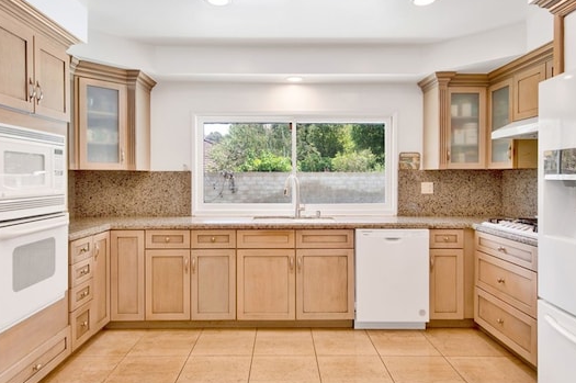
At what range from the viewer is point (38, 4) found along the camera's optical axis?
1.98m

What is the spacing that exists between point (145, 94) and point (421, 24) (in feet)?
8.09

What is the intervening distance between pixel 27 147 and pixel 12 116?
17 centimetres

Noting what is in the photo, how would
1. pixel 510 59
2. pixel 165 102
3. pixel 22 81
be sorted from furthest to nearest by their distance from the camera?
pixel 165 102
pixel 510 59
pixel 22 81

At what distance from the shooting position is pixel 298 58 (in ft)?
10.7

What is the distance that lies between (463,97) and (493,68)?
316mm

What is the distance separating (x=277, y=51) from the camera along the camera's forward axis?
10.7 feet

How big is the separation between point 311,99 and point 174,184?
1.57 m

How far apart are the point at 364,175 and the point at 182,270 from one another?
197 centimetres

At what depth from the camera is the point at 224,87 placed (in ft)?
11.7

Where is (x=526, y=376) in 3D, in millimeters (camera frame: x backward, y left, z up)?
(-2409, -1495, -1166)

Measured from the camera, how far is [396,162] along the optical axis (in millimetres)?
3655

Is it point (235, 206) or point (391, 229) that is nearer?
point (391, 229)

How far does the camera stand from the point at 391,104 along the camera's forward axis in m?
3.65

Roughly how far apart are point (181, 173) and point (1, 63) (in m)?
1.90

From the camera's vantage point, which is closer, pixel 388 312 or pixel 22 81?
pixel 22 81

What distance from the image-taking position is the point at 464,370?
2.48 meters

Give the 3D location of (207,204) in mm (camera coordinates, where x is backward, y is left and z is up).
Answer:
(-3665, 802, -130)

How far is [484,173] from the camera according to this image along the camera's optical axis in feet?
11.9

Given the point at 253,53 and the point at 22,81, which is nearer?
the point at 22,81

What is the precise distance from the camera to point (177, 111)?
3.56 m

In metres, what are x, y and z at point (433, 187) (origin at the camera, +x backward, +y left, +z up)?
(-3.66, -1.42, 0.04)

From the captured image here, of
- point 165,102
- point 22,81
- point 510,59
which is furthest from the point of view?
point 165,102
